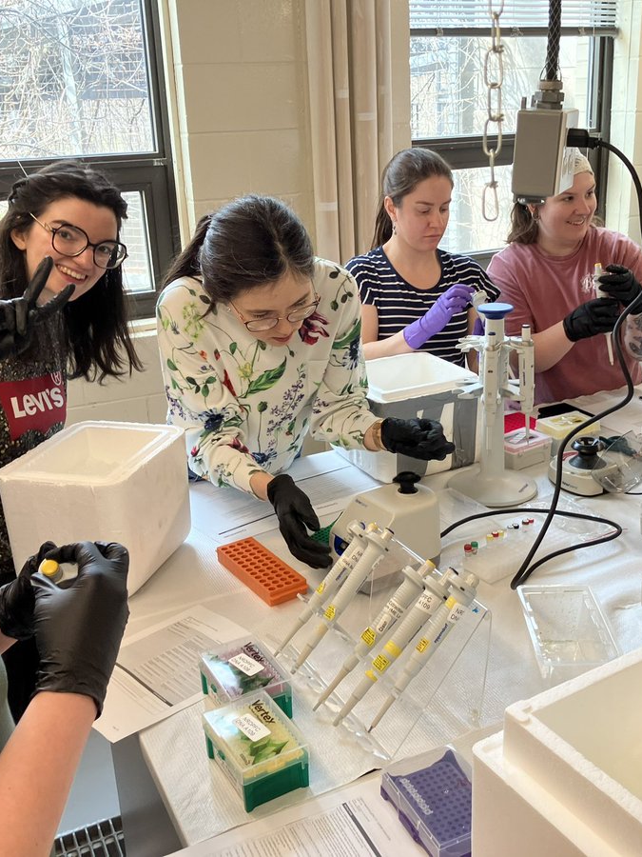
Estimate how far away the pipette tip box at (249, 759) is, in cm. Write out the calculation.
Opposite edges: (236, 700), (279, 797)
True span ≈ 11.3 cm
Span in pixels = √((279 - 236)² + (797 - 700)²) = 106 px
Focal length ≈ 860 px
Distance from the camera = focal length × true span / span in pixels = 860 × 11.3 / 106 = 91.7 cm
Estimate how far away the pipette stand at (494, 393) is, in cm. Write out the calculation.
Opposite edges: (487, 302), (493, 508)
True span ≈ 36.1 cm
Span in pixels = √((493 - 487)² + (508 - 302)²) = 206 px
Distance from the camera = focal length × true span / span in pixels = 860 × 36.1 / 206 = 150.7 cm
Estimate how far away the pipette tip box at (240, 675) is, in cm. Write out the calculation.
Opposite edges: (200, 680), (289, 681)
True span ≈ 10.5 cm
Span in pixels = √((289 - 200)² + (681 - 680)²) = 89 px
Distance from the camera = focal length × true span / span in pixels = 860 × 10.5 / 89 = 101.5 cm
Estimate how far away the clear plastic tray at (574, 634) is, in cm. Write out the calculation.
Opposite edges: (528, 585), (560, 681)
True span ≈ 13.7 cm
Span in pixels = √((560 - 528)² + (681 - 585)²) = 101 px
Distance from the camera = focal length × true span / span in pixels = 860 × 13.7 / 101 = 116.7 cm
